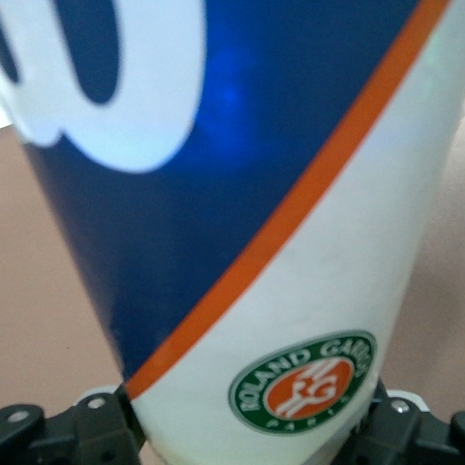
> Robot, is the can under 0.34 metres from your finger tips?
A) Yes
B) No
A
